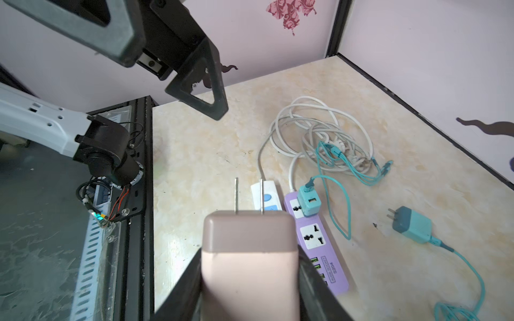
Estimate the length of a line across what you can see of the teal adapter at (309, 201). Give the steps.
Real span ≈ 5.0 cm
Endpoints: (304, 185), (313, 214)
Span in the image = √((313 − 304)² + (214 − 185)²) = 30 px
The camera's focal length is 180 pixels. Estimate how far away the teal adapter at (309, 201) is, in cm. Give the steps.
Depth = focal length × real span / span in the image = 180 × 5.0 / 30 = 30.0 cm
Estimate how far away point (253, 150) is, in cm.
46.4
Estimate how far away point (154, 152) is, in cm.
48.5
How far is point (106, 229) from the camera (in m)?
0.368
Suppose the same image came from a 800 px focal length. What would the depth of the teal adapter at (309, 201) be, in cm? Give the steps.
Depth = focal length × real span / span in the image = 800 × 5.0 / 30 = 133.3 cm
